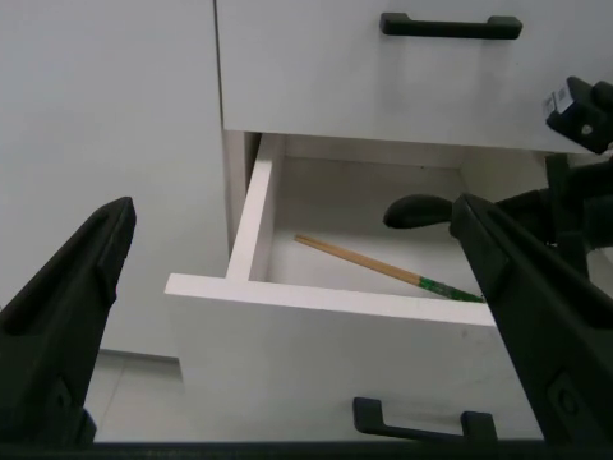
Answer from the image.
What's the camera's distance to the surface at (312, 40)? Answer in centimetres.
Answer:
34.9 centimetres
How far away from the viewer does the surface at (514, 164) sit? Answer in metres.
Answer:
0.523 metres
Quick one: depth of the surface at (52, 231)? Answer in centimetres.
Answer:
48.9 centimetres
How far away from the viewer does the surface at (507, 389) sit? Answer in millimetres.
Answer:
299 millimetres
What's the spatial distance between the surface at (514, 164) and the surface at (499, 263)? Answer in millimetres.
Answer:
468 millimetres
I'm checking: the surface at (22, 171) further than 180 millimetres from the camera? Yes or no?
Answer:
yes
